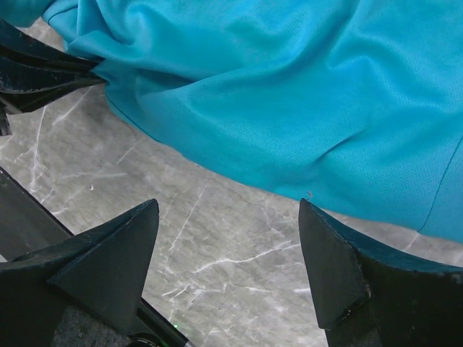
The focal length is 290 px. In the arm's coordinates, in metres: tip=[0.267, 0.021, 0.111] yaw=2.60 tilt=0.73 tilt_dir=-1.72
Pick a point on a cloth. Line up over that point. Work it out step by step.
Cloth: pixel (330, 99)
Going straight down, the gripper lands at: (266, 173)
Gap right in the picture ≈ 0.045 m
Gap up in the picture ≈ 0.057 m
Picture right, in the arm's axes = (cos(yaw), sin(yaw)) = (cos(2.60), sin(2.60)) = (-0.857, 0.516)
Picture up, in the arm's axes = (-sin(yaw), cos(yaw)) = (-0.516, -0.857)
Move = gap right · picture right + gap up · picture up = 0.045 · (-0.857, 0.516) + 0.057 · (-0.516, -0.857) = (-0.068, -0.026) m
Target = tip + move = (0.267, 0.021) + (-0.068, -0.026) = (0.199, -0.005) m
Distance to move = √((-0.068)² + (-0.026)²) = 0.073 m
Lined up before the move (within 0.02 m)? 0.073 ≥ 0.02, so no
